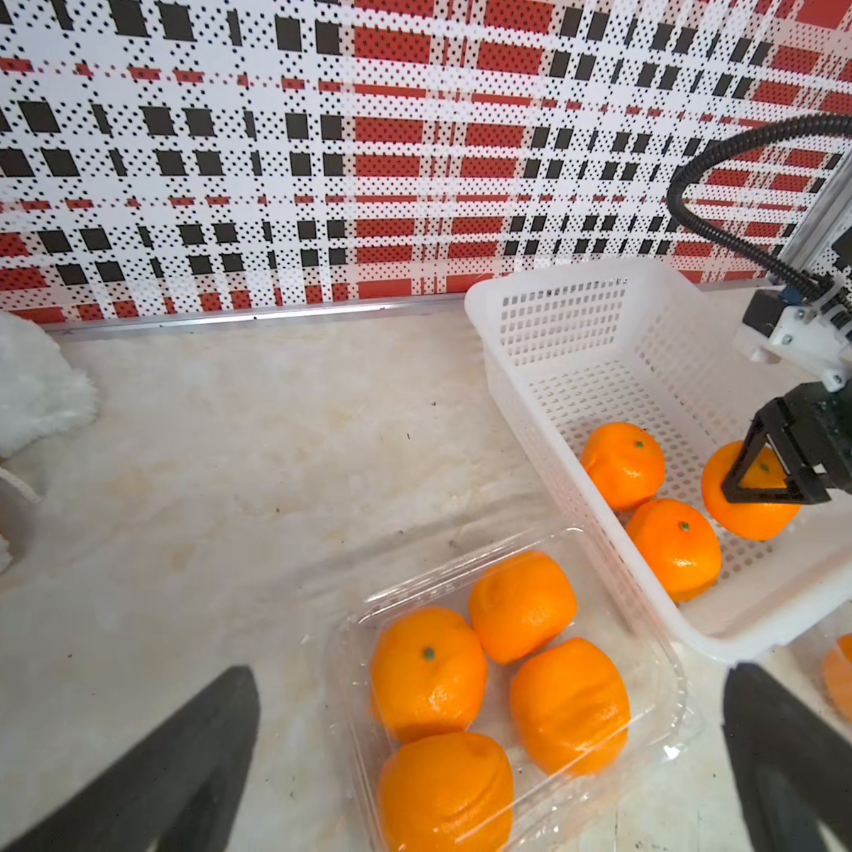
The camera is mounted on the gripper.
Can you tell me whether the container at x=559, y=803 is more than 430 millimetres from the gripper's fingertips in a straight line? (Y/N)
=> N
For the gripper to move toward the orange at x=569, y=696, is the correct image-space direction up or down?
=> down
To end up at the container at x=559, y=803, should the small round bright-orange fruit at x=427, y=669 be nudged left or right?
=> right
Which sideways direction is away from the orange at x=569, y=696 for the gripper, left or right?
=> left
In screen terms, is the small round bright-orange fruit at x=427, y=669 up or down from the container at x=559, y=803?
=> up
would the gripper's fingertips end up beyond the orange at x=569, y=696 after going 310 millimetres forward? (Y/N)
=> Y
